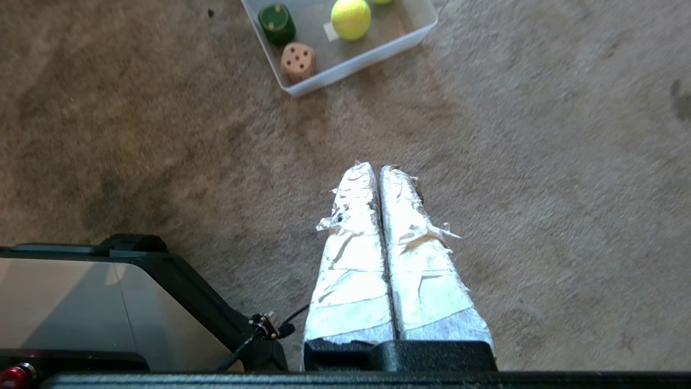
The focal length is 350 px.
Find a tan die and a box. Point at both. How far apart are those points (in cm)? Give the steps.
Tan die: pixel (297, 61), depth ≈ 55.4 cm
Box: pixel (378, 51), depth ≈ 54.7 cm
Difference across the image ≈ 13.0 cm
Depth difference = 55.4 - 54.7 = 0.7 cm
Distance = √(difference across the image² + depth difference²) = √(13.0² + 0.7²) = 13.0 cm
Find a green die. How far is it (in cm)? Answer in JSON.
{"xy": [276, 24], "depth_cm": 55.3}
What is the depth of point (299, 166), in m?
0.601
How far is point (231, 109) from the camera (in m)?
0.605
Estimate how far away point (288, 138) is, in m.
0.603
